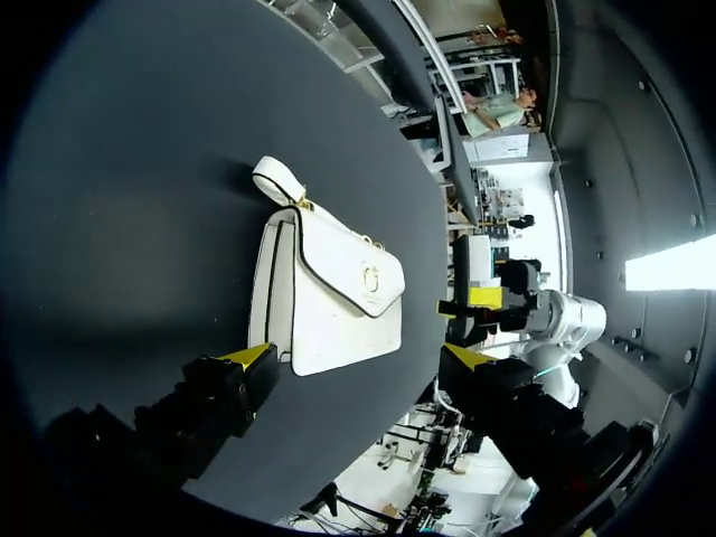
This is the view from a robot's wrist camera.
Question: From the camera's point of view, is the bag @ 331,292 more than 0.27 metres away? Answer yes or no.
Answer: No.

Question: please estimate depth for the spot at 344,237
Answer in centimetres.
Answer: 22.4 centimetres.

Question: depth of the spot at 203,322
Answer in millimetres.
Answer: 152 millimetres.

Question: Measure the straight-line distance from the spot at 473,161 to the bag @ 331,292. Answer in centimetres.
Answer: 543.5 centimetres.

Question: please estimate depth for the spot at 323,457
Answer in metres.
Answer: 0.253 metres.

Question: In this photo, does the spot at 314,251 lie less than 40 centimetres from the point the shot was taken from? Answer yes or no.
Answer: Yes.

